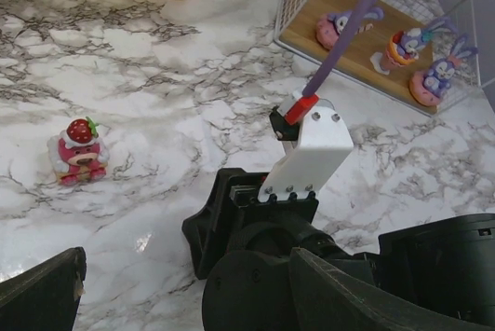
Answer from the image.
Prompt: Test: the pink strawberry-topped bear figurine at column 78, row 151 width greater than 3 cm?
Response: yes

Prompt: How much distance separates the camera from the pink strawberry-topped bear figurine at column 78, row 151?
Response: ~32.0 cm

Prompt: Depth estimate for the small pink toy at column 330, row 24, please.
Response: ~50.6 cm

